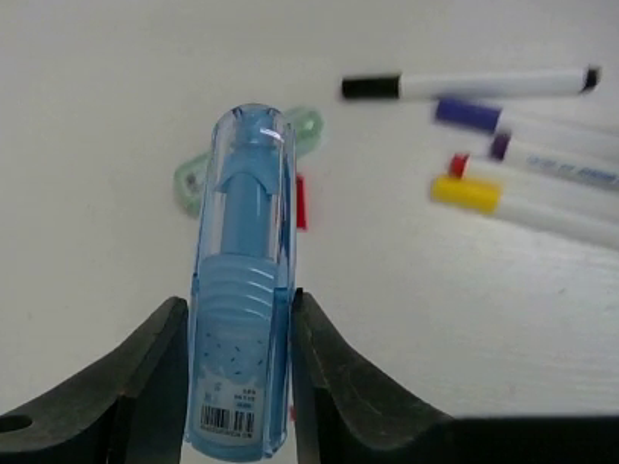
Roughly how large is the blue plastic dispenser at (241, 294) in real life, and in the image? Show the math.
Physical size: about 9.0 cm
Endpoints: (236, 462), (248, 106)
Size in pixels = sqrt((248 - 236)^2 + (462 - 106)^2) = 356 px
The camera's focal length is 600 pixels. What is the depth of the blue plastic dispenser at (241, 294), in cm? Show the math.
Distance from the camera = focal length * physical size / size in pixels = 600 * 9.0 / 356 = 15.2 cm
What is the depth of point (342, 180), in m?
0.32
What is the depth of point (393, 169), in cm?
30.9
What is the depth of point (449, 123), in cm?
30.7
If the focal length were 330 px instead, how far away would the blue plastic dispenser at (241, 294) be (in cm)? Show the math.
Distance from the camera = focal length * physical size / size in pixels = 330 * 9.0 / 356 = 8.3 cm
